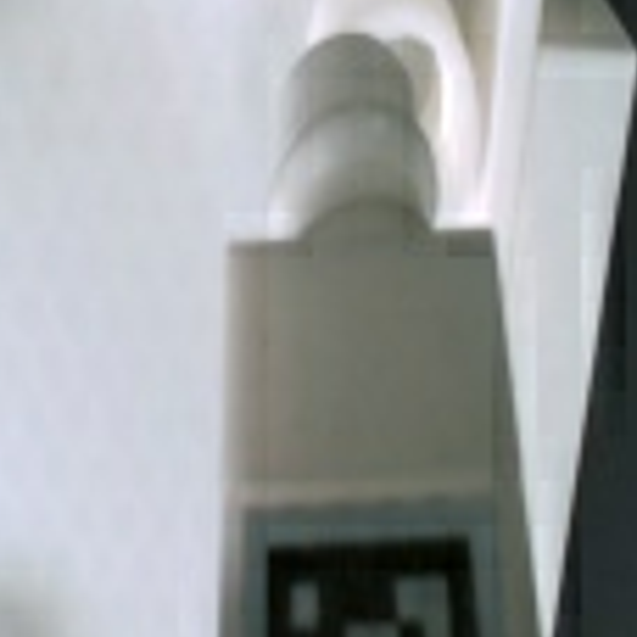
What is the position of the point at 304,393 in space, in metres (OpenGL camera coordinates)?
(-0.001, -0.004, -0.086)

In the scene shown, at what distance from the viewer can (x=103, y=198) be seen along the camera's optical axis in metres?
0.20

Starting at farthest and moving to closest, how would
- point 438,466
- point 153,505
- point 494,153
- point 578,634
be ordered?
point 578,634 → point 153,505 → point 494,153 → point 438,466

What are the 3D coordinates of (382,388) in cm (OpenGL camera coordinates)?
(0.6, -0.4, -8.6)

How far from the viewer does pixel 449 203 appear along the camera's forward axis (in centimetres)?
18.2

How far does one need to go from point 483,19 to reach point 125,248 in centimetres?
8.7

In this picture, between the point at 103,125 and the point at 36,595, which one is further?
the point at 36,595

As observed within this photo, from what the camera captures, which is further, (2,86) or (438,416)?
(2,86)

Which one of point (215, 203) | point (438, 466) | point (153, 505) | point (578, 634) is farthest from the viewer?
point (578, 634)

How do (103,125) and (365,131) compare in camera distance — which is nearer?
(365,131)

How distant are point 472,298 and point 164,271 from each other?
0.420ft

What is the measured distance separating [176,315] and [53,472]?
4.0 cm

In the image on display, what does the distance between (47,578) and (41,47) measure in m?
0.08

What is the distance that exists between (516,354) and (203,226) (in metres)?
0.07

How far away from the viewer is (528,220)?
181 mm

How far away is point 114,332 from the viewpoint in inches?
8.27

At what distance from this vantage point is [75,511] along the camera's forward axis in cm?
22.4

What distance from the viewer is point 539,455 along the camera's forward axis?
197mm

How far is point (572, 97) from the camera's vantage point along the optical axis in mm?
173

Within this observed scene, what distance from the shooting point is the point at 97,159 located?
0.20m

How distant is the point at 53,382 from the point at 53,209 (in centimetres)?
2.6

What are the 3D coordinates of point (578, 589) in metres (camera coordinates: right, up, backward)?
(0.073, -0.043, -0.248)

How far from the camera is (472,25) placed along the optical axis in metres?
0.17
